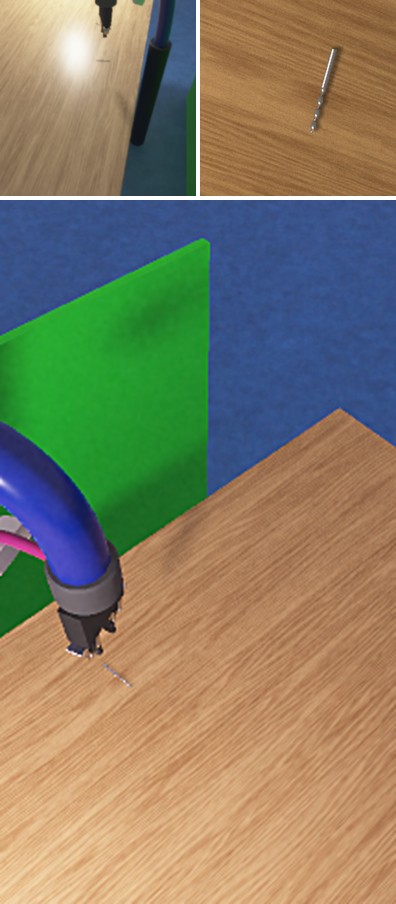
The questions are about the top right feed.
Relative to the camera, the point at (226, 176) sits at a depth of 280 millimetres.
In the real scene, the point at (275, 137) and the point at (274, 66) are separated by 45 millimetres, point to point.
From where the picture was taken, the point at (275, 137) is about 269 millimetres away.
The point at (300, 133) lies at roughly 267 millimetres from the camera.
In camera coordinates, the point at (353, 148) has a depth of 270 millimetres.
Looking through the camera, the point at (256, 7) is about 237 millimetres away.
The distance from the camera to the point at (274, 66) is 250 millimetres.
